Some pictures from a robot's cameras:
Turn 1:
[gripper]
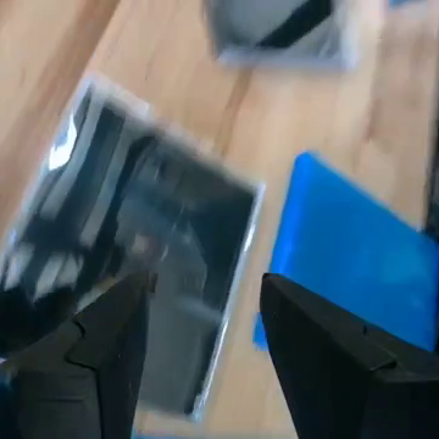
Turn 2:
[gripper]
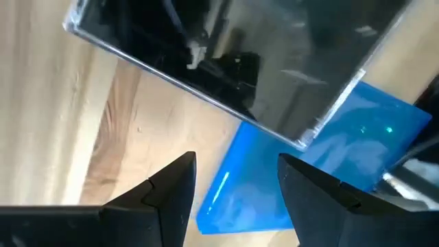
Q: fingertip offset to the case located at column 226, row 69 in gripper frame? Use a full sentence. Getting the fingertips onto the case located at column 226, row 69 requires moving 0.3 inches left, 1.7 inches up and 0.9 inches forward.
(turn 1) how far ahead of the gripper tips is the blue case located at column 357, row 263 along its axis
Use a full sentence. Moving straight along its axis, the tool tip reaches the level of the blue case located at column 357, row 263 after 6.8 inches.
